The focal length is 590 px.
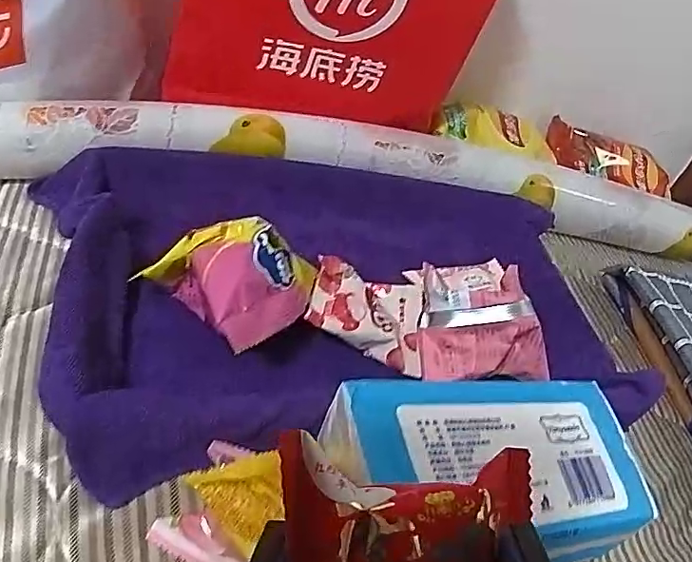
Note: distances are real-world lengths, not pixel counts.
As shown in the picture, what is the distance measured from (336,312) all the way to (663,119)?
588mm

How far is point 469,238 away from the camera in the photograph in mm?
454

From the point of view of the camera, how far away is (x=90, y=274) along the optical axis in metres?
0.277

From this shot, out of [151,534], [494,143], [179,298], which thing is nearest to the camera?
[151,534]

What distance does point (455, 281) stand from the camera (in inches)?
15.74

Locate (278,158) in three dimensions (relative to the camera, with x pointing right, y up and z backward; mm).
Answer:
(-48, 87, -407)

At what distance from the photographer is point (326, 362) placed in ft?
1.058

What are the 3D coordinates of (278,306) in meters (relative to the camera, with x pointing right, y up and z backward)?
(-0.033, -0.012, -0.287)

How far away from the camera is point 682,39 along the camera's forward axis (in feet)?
1.890

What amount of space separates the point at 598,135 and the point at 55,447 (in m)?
0.623

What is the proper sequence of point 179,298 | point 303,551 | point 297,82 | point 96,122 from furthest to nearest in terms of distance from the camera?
point 297,82
point 96,122
point 179,298
point 303,551

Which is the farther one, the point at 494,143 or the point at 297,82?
the point at 494,143

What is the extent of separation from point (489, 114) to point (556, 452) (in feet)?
1.283

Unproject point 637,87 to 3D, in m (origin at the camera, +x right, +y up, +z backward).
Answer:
(0.343, 0.252, -0.626)

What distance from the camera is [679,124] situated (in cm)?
67.5

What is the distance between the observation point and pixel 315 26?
40.2 cm

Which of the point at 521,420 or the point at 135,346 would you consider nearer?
the point at 521,420

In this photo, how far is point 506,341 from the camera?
1.088 feet

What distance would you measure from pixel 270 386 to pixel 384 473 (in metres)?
0.098

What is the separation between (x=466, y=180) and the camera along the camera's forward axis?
46.3 cm

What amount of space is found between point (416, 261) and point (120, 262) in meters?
0.210

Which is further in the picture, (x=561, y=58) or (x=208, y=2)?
(x=561, y=58)

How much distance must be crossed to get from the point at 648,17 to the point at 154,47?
51.1cm
